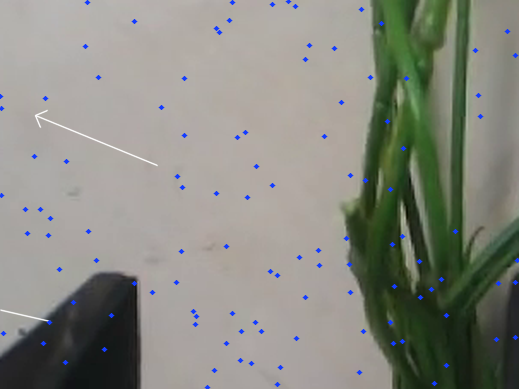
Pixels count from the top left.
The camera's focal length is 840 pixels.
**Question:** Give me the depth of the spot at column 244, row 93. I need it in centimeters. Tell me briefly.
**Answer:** Maybe 20.8 cm.

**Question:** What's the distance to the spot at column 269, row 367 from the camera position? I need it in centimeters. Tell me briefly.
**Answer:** It's roughly 20.7 cm from the lens.

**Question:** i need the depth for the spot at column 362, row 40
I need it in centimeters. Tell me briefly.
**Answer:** About 20.3 cm.

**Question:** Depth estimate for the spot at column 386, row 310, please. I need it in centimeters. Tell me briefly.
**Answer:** About 18.2 cm.

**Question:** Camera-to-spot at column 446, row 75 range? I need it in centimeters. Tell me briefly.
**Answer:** About 19.8 cm from the camera.

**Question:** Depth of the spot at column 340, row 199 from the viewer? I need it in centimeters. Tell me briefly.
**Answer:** Depth: 20.4 cm.

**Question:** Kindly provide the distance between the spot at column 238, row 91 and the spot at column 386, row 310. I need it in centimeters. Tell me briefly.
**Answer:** About 6.5 cm, straight-line.

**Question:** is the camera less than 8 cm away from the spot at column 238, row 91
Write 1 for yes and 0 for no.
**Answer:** 0

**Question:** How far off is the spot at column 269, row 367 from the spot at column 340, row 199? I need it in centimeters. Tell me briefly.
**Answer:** Around 4.3 cm.

